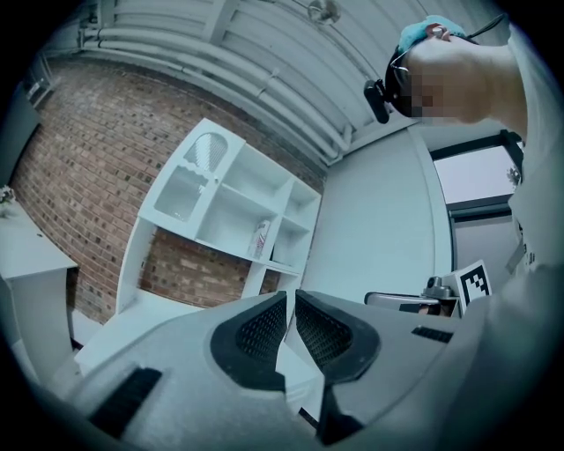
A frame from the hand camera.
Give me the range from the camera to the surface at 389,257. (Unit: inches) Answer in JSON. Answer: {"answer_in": 30.4}
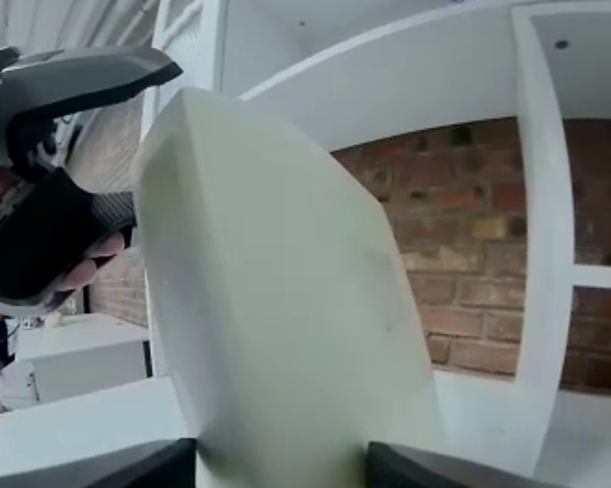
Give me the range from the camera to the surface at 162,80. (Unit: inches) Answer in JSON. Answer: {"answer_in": 3.8}
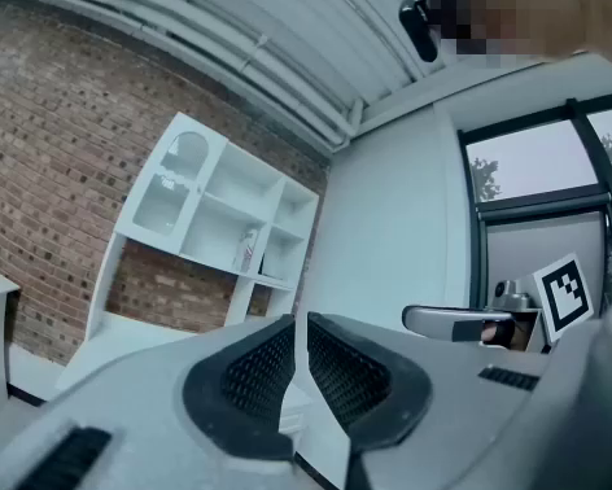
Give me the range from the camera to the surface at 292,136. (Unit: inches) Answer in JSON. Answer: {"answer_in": 61.7}
